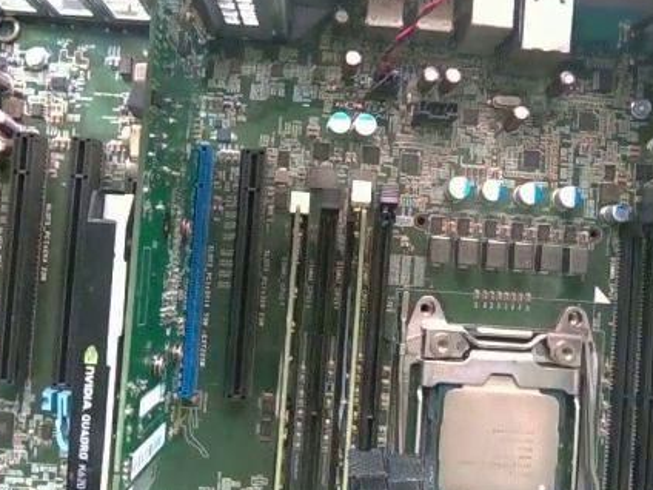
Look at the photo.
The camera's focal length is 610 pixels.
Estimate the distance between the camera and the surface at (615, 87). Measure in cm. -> roughly 23.1 cm
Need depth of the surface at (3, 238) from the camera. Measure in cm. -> roughly 22.3 cm
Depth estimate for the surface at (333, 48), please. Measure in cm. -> roughly 22.9 cm
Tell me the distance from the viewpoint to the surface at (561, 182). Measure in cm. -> roughly 22.9 cm
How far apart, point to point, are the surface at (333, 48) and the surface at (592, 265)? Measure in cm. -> roughly 12.8 cm
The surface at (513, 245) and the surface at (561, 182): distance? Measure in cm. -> roughly 3.2 cm
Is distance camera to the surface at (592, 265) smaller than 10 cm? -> nope
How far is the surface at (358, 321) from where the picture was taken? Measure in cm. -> roughly 22.4 cm
